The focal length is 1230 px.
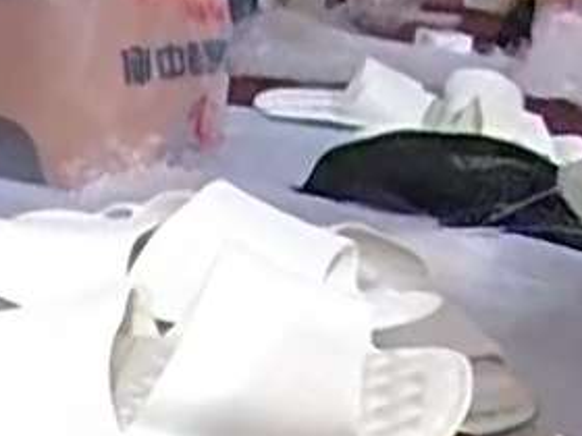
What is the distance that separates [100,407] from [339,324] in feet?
0.37

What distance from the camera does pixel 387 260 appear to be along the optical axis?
36.87 inches

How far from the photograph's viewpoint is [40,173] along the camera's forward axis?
4.485 ft

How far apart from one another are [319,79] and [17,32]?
2.788ft

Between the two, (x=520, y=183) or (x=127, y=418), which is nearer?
(x=127, y=418)

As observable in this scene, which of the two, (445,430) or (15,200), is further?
(15,200)

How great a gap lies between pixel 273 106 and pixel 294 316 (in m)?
1.47

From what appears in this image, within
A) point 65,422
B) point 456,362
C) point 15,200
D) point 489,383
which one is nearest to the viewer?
point 65,422

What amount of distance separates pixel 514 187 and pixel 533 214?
0.618ft

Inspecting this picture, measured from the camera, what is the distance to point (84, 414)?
1.655 feet

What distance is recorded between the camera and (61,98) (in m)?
1.31

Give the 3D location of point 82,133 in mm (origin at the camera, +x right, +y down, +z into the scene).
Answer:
(-228, -92, 1336)

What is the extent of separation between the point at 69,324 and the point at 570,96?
1670mm

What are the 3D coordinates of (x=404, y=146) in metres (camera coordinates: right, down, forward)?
(0.126, -0.080, 1.375)

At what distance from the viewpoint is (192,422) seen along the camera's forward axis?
0.50 metres

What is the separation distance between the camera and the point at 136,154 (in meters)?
1.37

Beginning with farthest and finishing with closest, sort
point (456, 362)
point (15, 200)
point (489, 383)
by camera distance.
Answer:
point (15, 200)
point (489, 383)
point (456, 362)

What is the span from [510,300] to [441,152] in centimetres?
31.1

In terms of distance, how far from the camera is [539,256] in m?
1.12

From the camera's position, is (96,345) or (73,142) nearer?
(96,345)

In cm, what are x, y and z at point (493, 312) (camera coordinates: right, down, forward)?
(17.0, 8.0, 104.2)

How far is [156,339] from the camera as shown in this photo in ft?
1.92

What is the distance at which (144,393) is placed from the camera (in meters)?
0.53
